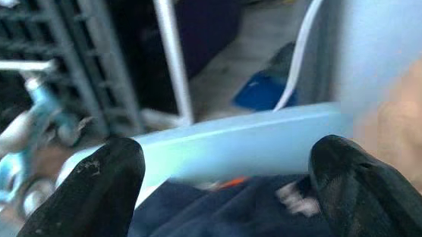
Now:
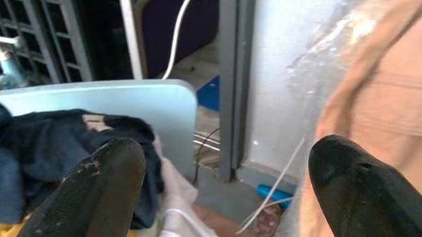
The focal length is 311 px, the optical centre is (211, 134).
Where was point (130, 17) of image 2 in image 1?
[169, 23]
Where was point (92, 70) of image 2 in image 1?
[131, 87]
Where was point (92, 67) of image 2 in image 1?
[132, 83]
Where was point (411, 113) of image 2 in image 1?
out of view
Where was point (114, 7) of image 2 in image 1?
[149, 15]
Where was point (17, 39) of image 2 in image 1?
[48, 64]
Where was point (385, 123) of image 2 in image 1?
out of view
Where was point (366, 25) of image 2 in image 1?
out of view
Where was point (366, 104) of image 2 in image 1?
out of view
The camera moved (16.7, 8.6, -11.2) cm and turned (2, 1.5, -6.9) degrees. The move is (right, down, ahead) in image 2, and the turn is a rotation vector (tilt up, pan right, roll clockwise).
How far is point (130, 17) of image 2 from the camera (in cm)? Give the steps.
Match in image 1: (169, 23)
Lens distortion: small
Without the rotation = (169, 23) rotated by (-2, -1.5, 6.9) degrees = (174, 30)
Parallax in x = 174 − 130 = 44 px
Pixels from centre = 174 − 211 = -37 px
Depth = (focal length × move right − pixels from centre × move ahead) / parallax = (311 × 16.7 − (-37) × (-11.2)) / 44 = (5193.7 − 414.4) / 44 = 4779.3 / 44 = 108.6 cm
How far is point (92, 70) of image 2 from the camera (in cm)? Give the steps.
Match in image 1: (131, 87)
Lens distortion: small
Without the rotation = (131, 87) rotated by (-2, -1.5, 6.9) degrees = (128, 88)
Parallax in x = 128 − 92 = 36 px
Pixels from centre = 128 − 211 = -83 px
Depth = (focal length × move right − pixels from centre × move ahead) / parallax = (311 × 16.7 − (-83) × (-11.2)) / 36 = (5193.7 − 929.6) / 36 = 4264.1 / 36 = 118.4 cm
